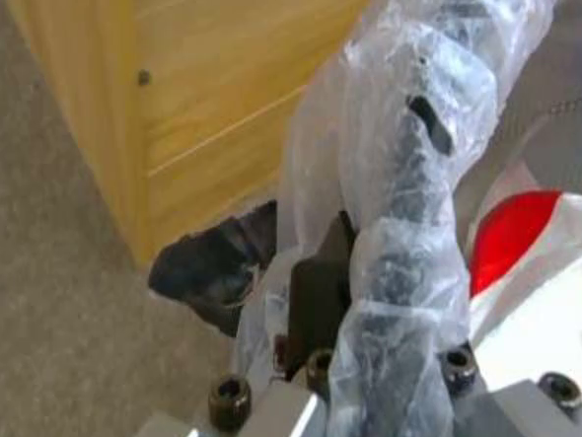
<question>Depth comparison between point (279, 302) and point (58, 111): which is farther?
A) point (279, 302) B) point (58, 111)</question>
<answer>B)</answer>
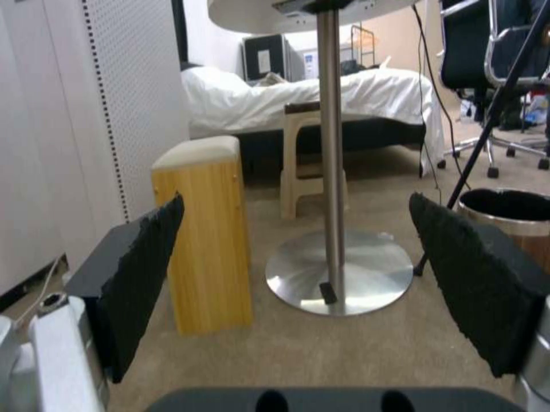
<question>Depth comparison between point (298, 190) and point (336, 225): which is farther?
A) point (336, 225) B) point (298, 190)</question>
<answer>B)</answer>
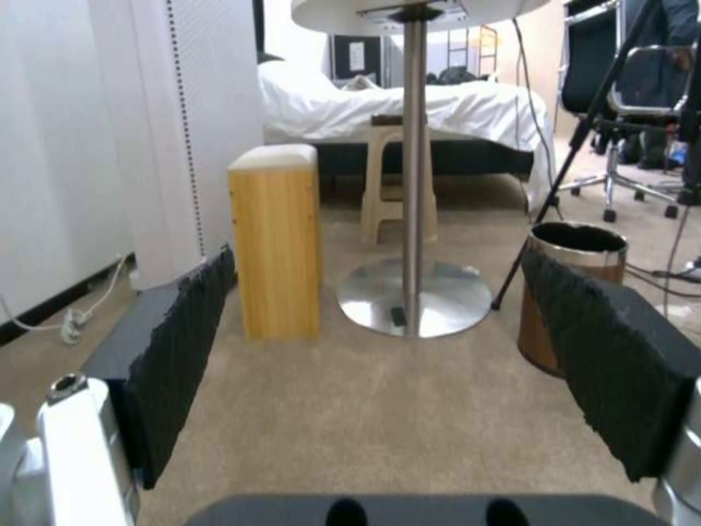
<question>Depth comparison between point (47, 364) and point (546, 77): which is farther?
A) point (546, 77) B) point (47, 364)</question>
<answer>A)</answer>
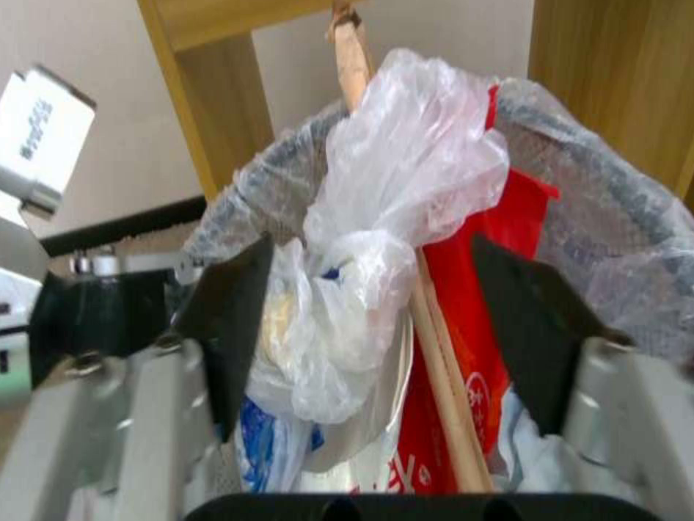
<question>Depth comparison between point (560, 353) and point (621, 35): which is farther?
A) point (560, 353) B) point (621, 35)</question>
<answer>B)</answer>
